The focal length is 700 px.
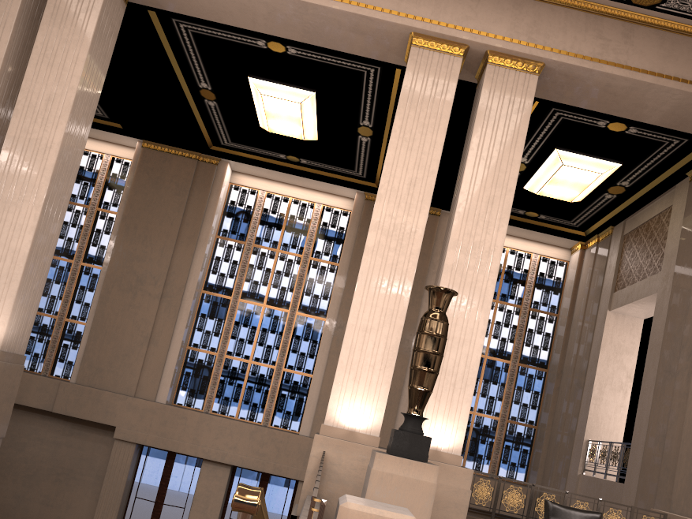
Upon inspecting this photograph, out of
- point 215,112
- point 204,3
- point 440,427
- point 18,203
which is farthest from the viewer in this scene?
point 215,112

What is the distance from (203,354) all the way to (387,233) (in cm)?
825

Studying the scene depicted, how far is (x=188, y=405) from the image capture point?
613 inches

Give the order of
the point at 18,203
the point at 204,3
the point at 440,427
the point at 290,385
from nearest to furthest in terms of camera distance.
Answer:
the point at 440,427, the point at 18,203, the point at 204,3, the point at 290,385

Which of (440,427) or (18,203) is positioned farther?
(18,203)

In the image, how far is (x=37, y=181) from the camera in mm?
9000

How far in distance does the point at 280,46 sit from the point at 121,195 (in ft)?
23.8

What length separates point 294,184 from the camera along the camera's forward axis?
1676 cm

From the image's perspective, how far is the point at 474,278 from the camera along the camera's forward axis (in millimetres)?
8839

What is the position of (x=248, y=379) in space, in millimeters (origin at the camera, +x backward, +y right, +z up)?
(-15718, -2217, -2745)

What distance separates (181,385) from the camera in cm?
1566

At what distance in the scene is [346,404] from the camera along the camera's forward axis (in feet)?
27.7

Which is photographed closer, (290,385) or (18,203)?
(18,203)

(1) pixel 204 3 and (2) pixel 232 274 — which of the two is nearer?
(1) pixel 204 3

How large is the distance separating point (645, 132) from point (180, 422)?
10.4m

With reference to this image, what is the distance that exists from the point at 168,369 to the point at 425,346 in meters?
9.39

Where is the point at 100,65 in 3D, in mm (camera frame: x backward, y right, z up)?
(-9862, -3336, 2612)

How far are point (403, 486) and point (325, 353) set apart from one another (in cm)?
869

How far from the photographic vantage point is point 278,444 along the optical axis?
47.4ft

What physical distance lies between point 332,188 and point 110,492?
8262 mm

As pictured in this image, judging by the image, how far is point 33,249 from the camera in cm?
890

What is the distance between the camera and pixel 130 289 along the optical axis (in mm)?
15474

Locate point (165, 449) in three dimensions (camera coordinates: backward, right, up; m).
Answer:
(-14.36, -3.80, -3.98)
